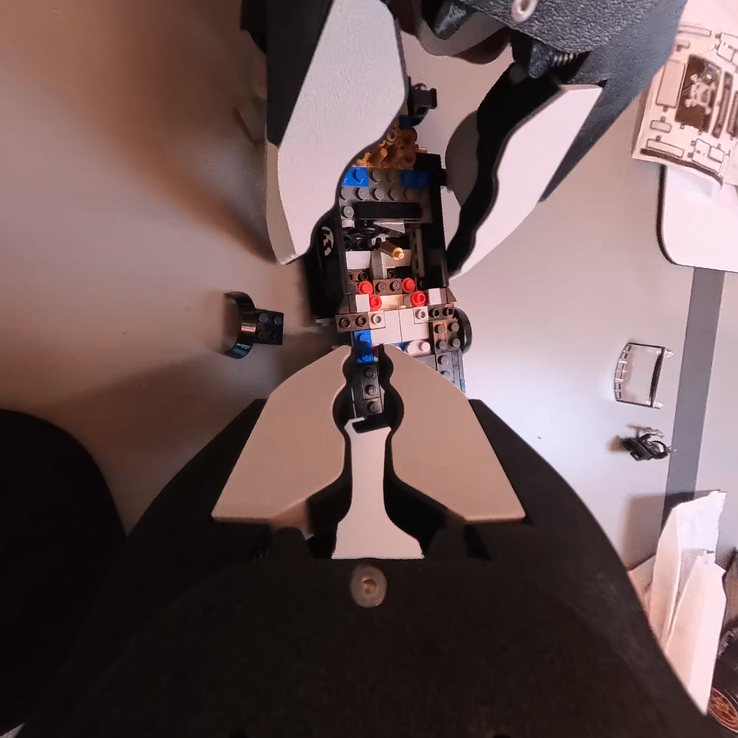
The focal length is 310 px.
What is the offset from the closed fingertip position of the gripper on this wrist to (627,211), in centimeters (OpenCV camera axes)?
(19.6, -11.1, 9.1)

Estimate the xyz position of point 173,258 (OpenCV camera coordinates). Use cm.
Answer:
(-8.7, -4.9, 13.8)

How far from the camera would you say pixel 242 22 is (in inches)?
3.52

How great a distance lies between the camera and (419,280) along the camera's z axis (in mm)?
159

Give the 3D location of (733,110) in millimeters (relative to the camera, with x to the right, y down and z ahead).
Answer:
(282, -199, 239)

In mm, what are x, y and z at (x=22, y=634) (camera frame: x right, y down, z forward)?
(-128, 98, 114)

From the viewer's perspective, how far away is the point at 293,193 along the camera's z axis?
105mm

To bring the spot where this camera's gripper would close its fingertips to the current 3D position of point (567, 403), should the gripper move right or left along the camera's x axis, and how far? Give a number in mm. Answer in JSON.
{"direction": "right", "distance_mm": 147}

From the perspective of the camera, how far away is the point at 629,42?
0.281 ft

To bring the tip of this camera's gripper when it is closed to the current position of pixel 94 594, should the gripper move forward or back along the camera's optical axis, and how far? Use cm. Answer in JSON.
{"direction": "back", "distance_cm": 1.9}

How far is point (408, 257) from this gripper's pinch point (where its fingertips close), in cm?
5.5

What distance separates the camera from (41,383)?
12.5cm

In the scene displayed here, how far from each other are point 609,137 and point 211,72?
0.26 meters

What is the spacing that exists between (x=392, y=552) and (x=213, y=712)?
16.8cm

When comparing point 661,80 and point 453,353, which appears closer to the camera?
point 453,353

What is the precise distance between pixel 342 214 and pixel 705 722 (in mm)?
162

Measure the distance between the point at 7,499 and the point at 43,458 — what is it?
0.01 metres

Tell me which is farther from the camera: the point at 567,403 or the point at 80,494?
the point at 567,403

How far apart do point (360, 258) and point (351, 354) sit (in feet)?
0.20

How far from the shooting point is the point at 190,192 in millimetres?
138

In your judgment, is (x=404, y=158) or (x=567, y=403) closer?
(x=404, y=158)

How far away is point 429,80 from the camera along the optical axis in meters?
0.17

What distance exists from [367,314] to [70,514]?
14.4 cm

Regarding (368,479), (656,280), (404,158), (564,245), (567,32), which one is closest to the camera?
(567,32)

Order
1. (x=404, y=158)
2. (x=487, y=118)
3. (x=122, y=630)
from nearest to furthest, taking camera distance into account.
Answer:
(x=122, y=630) < (x=487, y=118) < (x=404, y=158)

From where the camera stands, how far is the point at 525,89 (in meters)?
0.10

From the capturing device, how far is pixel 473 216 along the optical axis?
13.3 centimetres
